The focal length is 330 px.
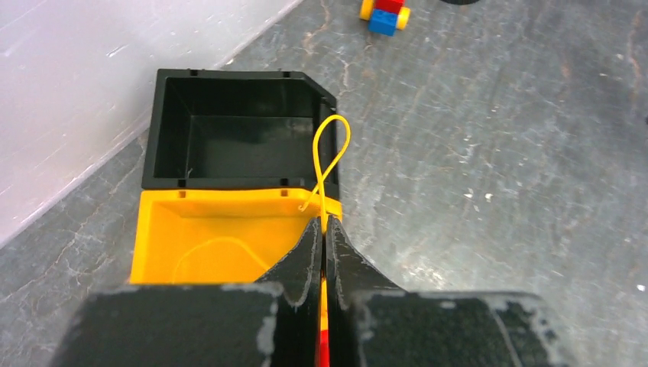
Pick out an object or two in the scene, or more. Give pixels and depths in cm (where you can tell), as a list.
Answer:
- single yellow cable [330,157]
- yellow bin [191,237]: 34.6 cm

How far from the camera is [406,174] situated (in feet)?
1.29

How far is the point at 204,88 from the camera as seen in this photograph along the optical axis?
33.4 centimetres

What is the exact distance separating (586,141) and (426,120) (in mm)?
218

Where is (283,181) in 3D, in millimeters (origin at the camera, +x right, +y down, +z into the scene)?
(-41, -2, 297)

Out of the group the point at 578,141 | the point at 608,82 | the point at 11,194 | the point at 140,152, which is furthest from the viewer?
the point at 608,82

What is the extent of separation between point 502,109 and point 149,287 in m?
0.48

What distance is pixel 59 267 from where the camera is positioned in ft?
1.08

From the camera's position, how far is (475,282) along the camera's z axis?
36.6 cm

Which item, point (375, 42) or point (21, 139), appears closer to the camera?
point (21, 139)

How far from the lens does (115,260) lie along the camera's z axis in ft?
1.11

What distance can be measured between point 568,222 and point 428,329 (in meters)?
0.46

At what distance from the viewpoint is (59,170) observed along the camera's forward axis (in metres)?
0.33

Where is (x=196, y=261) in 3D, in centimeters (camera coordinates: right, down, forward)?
(-13.8, 8.1, 34.0)

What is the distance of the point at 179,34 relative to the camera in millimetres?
330

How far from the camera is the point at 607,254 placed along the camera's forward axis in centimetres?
39.0

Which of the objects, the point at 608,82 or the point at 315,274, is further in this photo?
the point at 608,82

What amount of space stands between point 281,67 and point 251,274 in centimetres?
25.2
